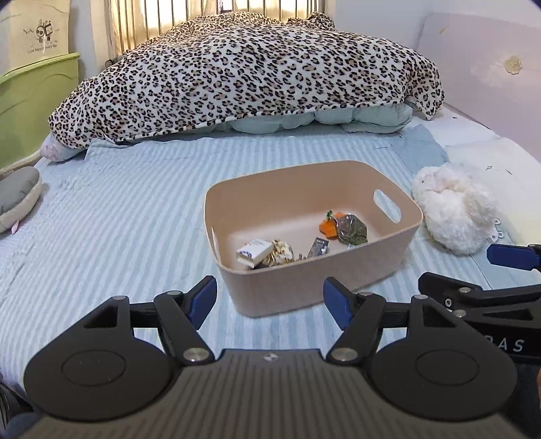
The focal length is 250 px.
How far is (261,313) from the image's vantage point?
331 mm

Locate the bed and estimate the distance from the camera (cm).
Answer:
[118,220], 49.9 cm

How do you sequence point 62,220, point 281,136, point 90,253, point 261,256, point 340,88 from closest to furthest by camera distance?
point 261,256
point 90,253
point 62,220
point 340,88
point 281,136

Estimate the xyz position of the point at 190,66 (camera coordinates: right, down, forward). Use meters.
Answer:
(-0.270, -0.514, 0.697)

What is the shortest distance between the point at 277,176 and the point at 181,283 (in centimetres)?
24.4

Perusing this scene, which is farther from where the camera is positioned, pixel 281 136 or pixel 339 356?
pixel 281 136

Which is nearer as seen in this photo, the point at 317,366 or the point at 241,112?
the point at 317,366

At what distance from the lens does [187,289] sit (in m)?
0.376

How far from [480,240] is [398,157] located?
427 millimetres

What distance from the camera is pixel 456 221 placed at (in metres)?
0.375

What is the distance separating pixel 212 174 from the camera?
64.4 cm

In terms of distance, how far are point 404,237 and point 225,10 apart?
2111 mm

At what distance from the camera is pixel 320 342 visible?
309 millimetres

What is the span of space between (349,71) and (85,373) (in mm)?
891

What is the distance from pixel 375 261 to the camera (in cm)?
32.1

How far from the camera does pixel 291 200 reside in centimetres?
46.8

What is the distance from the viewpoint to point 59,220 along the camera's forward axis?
0.489 meters

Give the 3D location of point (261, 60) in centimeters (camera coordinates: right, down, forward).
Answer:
(-3.0, -50.4, 68.6)
